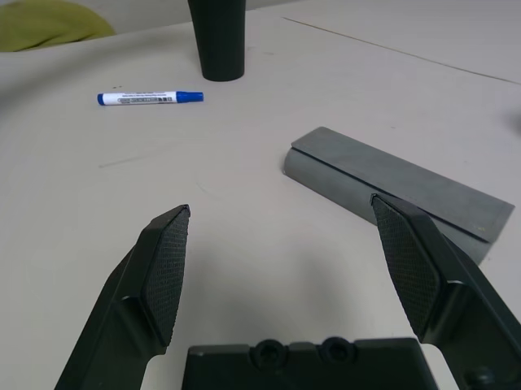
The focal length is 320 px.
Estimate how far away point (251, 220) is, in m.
0.238
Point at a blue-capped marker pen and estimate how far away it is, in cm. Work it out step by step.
Location: (176, 97)
Opposite edges: (97, 99), (203, 96)
Span in pixels = sqrt((203 - 97)**2 + (99 - 96)**2) = 106 px
Real span ~ 11.8 cm
Depth = focal length * real span / span in pixels = 320 * 11.8 / 106 = 35.6 cm
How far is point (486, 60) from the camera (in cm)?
47.5
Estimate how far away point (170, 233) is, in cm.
10.8
